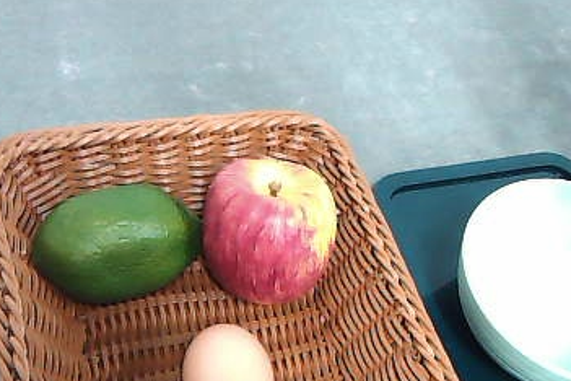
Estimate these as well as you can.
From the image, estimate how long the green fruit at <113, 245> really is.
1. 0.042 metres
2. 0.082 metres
2
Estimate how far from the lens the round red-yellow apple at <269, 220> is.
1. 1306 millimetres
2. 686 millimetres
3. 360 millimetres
3
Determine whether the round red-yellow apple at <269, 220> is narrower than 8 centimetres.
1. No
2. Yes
2
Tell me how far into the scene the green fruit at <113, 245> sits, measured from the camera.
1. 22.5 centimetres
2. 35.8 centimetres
2
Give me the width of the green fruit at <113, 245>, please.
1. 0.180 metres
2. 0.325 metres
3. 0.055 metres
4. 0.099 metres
3
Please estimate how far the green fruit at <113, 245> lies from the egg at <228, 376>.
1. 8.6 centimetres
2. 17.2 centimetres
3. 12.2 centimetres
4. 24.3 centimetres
1
